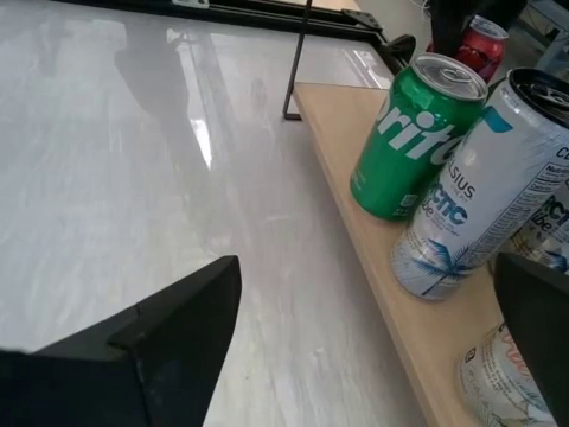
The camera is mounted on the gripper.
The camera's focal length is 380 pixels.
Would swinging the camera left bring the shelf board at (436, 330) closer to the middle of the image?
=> no
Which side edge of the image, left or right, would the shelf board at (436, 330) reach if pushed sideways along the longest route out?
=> left
